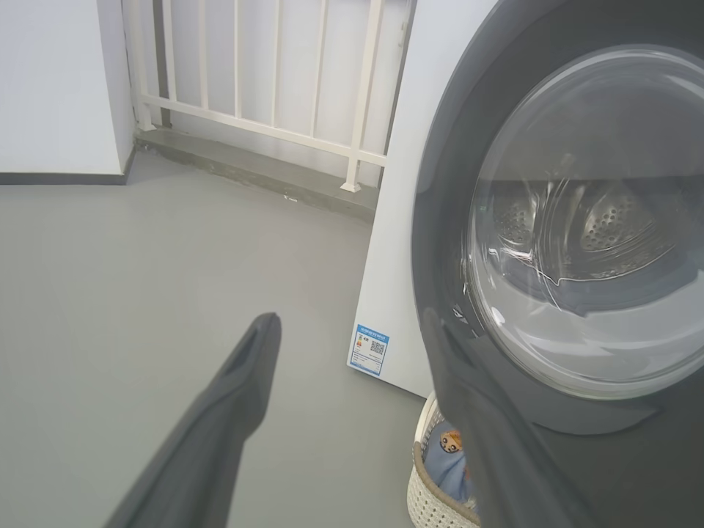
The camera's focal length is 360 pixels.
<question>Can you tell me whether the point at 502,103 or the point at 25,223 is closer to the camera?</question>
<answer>The point at 502,103.</answer>
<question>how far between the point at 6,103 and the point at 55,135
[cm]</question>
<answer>Roughly 13.9 centimetres.</answer>
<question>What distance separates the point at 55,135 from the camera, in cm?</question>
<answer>Roughly 110.6 centimetres.</answer>
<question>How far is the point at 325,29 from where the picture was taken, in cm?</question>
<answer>Roughly 114.7 centimetres.</answer>
